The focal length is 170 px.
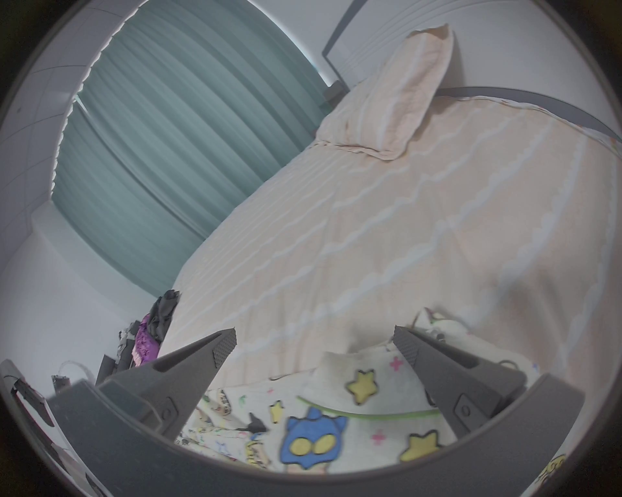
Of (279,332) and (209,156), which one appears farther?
(209,156)

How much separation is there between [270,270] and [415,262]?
22.8cm

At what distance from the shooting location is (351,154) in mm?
409

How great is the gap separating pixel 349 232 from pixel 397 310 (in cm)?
12.3

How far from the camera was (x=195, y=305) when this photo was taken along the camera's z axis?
454 millimetres

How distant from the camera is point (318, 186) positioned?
1.317ft

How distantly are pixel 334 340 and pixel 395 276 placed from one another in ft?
0.274

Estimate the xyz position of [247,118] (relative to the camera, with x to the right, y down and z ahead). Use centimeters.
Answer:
(-49.1, -102.3, 106.2)

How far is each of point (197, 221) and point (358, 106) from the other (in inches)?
65.36

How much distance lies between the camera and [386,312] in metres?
0.131

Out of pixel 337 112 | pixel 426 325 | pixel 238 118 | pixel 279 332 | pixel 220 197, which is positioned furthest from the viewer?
pixel 220 197

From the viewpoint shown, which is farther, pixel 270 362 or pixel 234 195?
pixel 234 195

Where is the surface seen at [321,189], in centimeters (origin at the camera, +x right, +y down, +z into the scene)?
(2.7, -13.7, 37.8)

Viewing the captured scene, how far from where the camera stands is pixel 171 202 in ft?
4.240

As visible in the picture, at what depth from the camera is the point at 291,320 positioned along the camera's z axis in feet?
0.626

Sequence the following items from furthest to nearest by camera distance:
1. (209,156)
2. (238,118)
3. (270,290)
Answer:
(209,156) > (238,118) > (270,290)

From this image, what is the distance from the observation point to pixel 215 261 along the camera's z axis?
1.994 ft

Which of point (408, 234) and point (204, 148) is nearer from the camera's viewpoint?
point (408, 234)

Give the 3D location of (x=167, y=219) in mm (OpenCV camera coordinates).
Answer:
(-1453, -299, 1380)

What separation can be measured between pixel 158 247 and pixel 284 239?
6.815 ft

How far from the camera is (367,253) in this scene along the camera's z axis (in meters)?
0.184

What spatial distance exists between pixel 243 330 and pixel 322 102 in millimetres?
1638

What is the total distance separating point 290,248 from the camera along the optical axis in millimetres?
296
